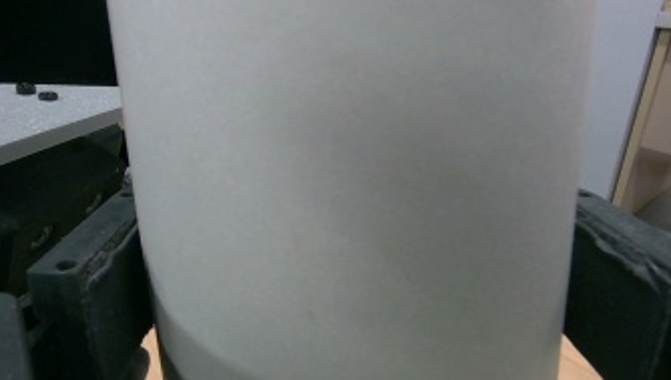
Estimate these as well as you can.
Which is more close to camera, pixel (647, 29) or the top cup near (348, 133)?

the top cup near (348, 133)

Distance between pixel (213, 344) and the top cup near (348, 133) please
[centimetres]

3.8 centimetres

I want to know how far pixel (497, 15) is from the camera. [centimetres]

5.0 centimetres

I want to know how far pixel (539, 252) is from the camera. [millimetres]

64 millimetres

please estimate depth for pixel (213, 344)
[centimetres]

6.5 centimetres

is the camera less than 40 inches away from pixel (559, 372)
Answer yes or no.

yes

